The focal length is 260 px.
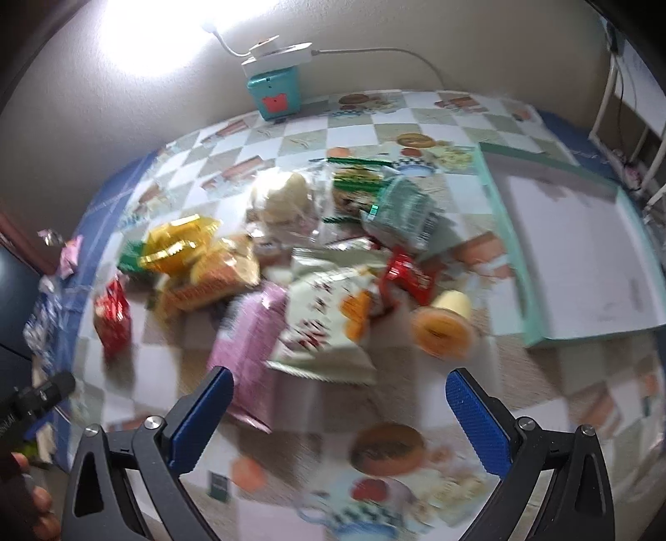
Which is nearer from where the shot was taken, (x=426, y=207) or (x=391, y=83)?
(x=426, y=207)

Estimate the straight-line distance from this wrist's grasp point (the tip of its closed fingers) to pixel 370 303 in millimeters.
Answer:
42

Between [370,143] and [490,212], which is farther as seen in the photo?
[370,143]

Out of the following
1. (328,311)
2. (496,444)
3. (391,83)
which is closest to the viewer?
(496,444)

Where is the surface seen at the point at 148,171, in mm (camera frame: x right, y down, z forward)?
(-394, -254, 380)

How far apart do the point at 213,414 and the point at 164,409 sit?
6.09 inches

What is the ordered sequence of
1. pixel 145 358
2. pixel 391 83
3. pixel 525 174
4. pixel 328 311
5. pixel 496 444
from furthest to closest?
1. pixel 391 83
2. pixel 525 174
3. pixel 145 358
4. pixel 328 311
5. pixel 496 444

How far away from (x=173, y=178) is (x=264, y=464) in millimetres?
435

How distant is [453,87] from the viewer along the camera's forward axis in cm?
34.6

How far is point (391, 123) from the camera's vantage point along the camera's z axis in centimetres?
30.9

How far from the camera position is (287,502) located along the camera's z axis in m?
0.136

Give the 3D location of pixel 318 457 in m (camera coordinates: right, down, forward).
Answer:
(-0.014, 0.114, 0.152)

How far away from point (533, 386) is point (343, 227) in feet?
0.709

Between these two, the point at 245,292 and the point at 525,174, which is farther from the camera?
the point at 525,174

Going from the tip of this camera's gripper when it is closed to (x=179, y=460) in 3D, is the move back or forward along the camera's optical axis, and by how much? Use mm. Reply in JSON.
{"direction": "back", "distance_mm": 74}

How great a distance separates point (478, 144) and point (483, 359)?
9.14 inches

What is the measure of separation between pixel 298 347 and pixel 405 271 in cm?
9.4

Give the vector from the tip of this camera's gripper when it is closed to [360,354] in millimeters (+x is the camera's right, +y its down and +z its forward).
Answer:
(12, -1, 14)

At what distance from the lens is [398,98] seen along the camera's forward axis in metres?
0.344

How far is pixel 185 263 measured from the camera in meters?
0.189

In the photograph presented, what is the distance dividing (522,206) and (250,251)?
281mm

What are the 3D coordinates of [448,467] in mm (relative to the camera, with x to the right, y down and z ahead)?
(77, 120, 135)

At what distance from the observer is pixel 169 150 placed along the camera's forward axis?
0.401 metres

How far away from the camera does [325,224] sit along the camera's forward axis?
0.237 m

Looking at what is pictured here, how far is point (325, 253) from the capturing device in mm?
175

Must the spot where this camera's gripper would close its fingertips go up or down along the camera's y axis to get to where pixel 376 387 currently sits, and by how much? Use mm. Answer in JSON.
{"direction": "down", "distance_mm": 30}

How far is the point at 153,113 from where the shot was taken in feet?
1.140
